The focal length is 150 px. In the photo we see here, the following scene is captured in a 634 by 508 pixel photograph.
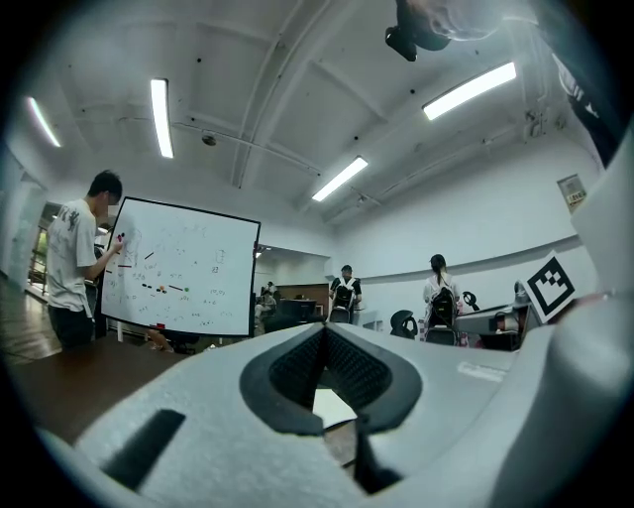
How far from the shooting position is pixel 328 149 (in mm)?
2278

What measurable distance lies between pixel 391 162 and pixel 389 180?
424mm

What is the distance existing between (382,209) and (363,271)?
4.802ft

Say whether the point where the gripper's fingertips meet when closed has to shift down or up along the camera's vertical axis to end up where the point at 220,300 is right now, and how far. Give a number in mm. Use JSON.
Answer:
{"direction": "down", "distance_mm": 279}

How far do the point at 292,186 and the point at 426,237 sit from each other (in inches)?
116.44

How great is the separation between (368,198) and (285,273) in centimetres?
417.7

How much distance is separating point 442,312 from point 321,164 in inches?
115.50

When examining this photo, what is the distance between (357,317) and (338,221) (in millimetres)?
2619

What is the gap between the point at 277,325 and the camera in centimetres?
101.7

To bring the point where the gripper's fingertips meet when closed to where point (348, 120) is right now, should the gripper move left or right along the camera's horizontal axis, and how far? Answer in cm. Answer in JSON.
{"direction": "right", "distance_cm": 40.4}

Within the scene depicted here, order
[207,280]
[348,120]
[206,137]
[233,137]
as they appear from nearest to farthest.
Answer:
[207,280] → [206,137] → [233,137] → [348,120]

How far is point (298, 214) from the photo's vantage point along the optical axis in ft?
12.472

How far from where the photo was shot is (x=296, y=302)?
1064 millimetres

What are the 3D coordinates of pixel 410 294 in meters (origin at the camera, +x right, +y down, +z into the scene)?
(1.676, 0.776, 2.468)

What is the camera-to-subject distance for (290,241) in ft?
11.586

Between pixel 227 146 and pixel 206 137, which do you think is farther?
pixel 227 146

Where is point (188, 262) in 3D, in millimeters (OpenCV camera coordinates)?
(-901, 70, 834)

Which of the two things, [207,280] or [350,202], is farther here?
[350,202]

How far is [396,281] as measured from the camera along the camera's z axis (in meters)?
2.726

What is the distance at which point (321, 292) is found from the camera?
4640 mm

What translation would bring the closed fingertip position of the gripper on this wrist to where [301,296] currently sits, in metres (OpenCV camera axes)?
(-0.672, 1.549, 5.188)

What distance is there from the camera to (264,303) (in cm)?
472.9

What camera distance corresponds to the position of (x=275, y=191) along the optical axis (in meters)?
3.470

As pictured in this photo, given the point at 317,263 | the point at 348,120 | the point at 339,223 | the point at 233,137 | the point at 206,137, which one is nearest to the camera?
the point at 206,137

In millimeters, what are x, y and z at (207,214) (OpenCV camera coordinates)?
(-846, -282, 956)

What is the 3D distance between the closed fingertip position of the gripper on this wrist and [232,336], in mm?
1125

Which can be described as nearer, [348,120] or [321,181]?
[348,120]
